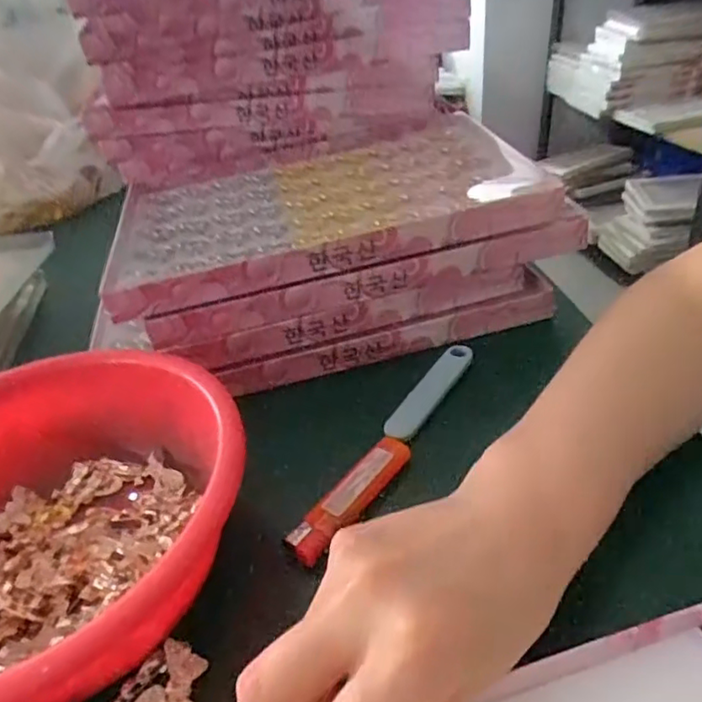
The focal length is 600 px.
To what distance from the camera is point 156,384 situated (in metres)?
0.325

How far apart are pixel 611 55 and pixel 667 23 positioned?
208mm

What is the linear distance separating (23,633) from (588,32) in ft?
8.652

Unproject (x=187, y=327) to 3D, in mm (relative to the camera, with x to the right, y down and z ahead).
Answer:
(-100, -15, 367)

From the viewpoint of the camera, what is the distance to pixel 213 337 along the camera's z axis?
0.374m

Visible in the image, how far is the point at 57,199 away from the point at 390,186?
452 millimetres

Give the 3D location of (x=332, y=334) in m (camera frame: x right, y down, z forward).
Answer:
(-0.012, -0.011, 0.393)

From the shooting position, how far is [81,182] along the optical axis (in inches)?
28.03

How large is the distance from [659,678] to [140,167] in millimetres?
491

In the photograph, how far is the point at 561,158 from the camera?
2.355 meters

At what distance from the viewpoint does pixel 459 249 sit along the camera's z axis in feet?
1.250

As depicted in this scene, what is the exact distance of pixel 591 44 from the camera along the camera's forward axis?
2.264m

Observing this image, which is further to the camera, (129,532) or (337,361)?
(337,361)

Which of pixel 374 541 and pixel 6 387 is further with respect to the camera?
pixel 6 387

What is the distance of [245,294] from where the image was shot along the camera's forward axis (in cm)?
36.4

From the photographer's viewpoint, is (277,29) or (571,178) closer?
(277,29)

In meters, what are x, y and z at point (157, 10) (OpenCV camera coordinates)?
(-0.138, -0.243, 0.428)

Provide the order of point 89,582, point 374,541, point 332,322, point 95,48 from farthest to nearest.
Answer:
1. point 95,48
2. point 332,322
3. point 89,582
4. point 374,541

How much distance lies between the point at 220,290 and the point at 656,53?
2184 mm

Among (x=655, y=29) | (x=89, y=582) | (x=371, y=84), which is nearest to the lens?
(x=89, y=582)

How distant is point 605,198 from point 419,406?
7.797 ft

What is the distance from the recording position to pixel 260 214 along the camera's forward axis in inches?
17.10

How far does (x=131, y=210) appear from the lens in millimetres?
472
